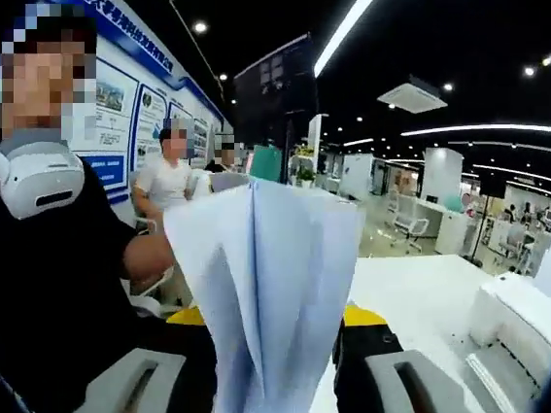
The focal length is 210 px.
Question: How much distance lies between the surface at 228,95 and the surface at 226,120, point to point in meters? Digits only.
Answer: 1.14

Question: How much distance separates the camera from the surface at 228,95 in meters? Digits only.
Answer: 4.32

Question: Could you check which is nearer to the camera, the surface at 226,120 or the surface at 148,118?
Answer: surface at 148,118

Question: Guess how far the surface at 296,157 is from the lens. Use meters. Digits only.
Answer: 3.55

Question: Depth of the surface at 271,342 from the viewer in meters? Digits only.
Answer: 0.08

